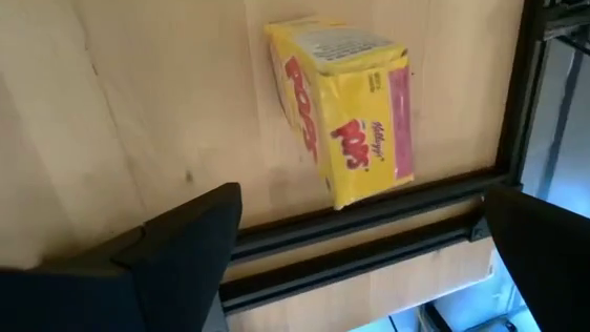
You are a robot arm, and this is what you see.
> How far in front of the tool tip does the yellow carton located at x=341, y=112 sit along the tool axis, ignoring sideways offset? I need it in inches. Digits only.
1.6
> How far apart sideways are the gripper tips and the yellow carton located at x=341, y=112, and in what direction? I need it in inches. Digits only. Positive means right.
-0.3
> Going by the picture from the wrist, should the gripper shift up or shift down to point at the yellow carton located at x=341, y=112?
up
